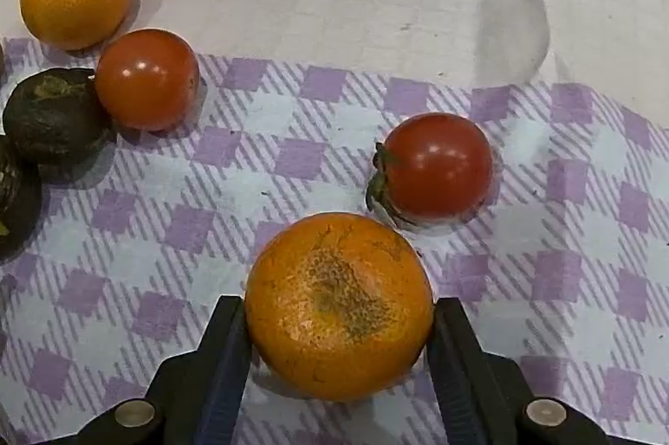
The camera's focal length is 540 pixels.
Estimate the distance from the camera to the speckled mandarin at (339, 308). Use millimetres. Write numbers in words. one hundred three millimetres
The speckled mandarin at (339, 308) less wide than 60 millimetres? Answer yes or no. yes
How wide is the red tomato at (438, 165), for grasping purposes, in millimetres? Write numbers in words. thirty millimetres
